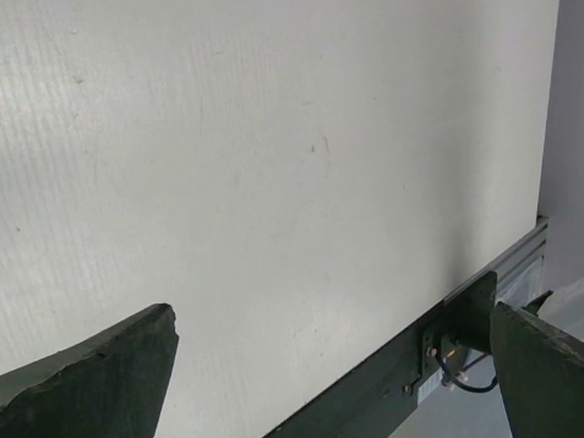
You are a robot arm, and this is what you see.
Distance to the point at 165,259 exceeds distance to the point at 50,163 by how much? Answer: 6.0 cm
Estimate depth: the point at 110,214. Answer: 31.2 cm
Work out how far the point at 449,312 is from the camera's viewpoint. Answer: 64.8 cm
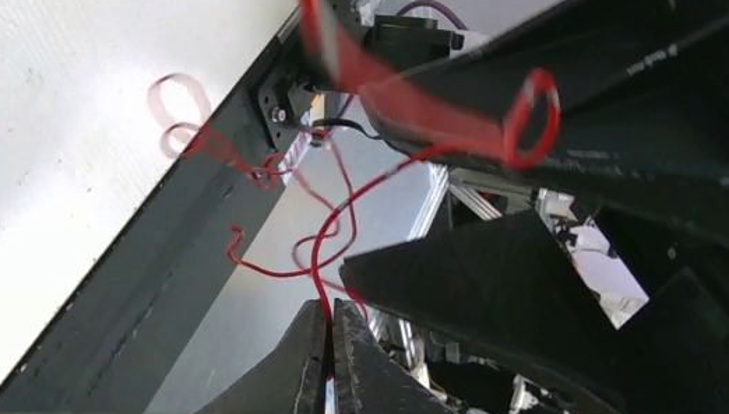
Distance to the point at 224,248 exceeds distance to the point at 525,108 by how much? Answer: 37.9 cm
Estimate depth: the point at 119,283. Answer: 40.1 cm
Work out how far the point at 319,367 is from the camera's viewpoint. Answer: 9.8 cm
